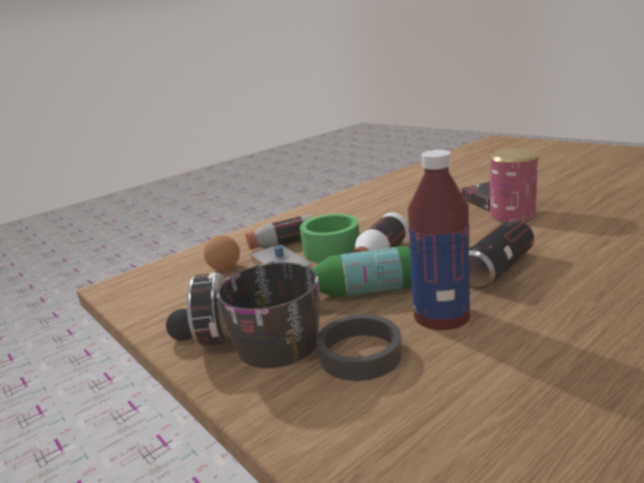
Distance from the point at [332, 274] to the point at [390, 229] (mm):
161mm
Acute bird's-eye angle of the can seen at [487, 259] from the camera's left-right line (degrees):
48°
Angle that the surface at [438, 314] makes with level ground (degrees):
90°
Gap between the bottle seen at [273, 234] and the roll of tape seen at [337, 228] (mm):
11mm
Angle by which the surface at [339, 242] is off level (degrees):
90°
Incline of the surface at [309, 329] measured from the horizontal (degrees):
82°
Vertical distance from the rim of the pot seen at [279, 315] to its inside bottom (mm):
74mm
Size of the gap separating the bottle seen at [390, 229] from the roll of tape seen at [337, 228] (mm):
12mm
